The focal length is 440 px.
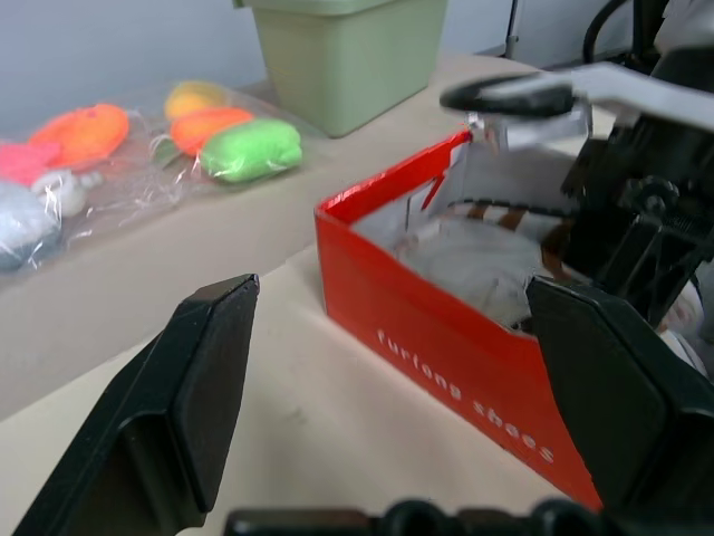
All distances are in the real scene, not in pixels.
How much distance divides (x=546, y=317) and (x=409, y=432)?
0.420 ft

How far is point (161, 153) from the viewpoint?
0.398m

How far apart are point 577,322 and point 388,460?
0.454 ft

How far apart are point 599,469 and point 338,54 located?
1.329 feet

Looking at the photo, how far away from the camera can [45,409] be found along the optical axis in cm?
22.5

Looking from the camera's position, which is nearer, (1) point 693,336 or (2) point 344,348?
(1) point 693,336

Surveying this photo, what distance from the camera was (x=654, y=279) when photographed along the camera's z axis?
149 millimetres

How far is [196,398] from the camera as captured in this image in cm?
6.5

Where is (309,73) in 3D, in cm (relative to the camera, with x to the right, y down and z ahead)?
(-4.4, -18.8, 41.9)

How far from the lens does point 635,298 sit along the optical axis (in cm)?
15.4

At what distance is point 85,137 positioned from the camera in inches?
16.07

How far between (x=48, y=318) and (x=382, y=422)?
0.735ft

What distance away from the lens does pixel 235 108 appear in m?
0.448

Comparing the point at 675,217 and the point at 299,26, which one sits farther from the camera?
the point at 299,26

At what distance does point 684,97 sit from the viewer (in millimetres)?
136

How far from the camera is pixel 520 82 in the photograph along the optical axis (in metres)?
0.144

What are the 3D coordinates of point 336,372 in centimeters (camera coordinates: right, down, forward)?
(-1.0, 5.4, 23.3)

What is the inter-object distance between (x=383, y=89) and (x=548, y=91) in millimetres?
372

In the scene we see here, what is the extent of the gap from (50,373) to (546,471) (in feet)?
0.852

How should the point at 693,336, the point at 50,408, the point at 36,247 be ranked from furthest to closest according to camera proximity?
the point at 36,247, the point at 50,408, the point at 693,336

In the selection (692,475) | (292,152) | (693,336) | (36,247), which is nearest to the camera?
(692,475)

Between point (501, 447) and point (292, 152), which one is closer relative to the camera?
point (501, 447)

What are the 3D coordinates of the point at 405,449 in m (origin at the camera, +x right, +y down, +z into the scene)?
(0.022, 0.081, 0.198)
